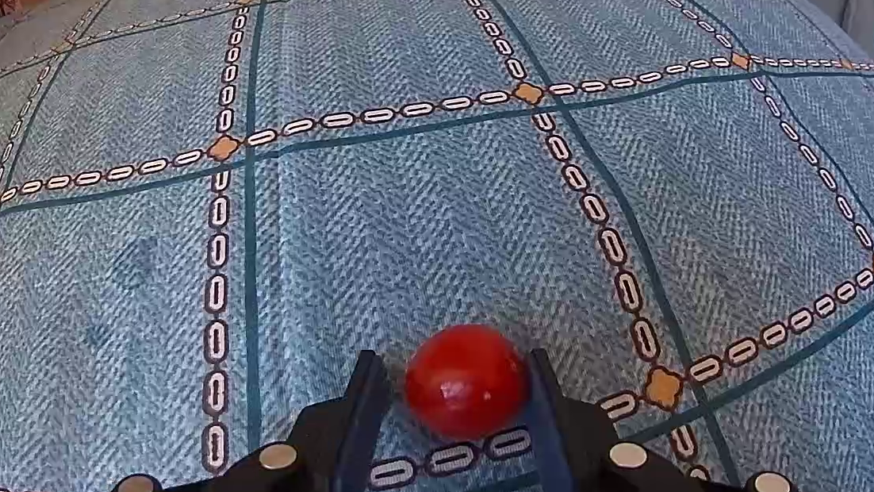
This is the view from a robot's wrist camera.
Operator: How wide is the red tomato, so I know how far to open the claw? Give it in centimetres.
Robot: 2.8 cm.
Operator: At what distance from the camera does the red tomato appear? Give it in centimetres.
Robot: 10.8 cm.
